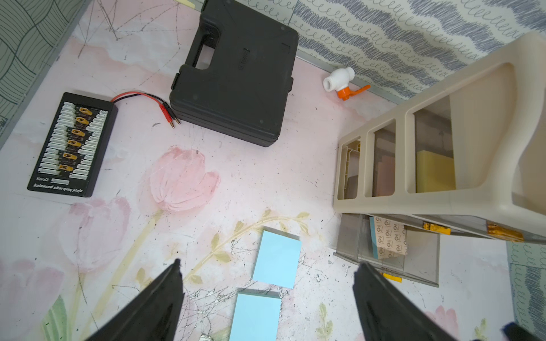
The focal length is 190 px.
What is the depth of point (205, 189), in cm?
34.0
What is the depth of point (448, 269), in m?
0.458
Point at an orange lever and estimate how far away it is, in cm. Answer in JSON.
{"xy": [344, 94], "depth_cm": 45.2}
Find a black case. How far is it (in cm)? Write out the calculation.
Position in the image: (230, 97)
Opposite edges: (188, 53), (291, 87)
Apparent size = sqrt((291 - 188)^2 + (87 - 53)^2) = 108 px
True size: about 19.1 cm
Distance from the camera = focal length * true size / apparent size = 190 * 19.1 / 108 = 33.6 cm
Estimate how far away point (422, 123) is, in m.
0.281
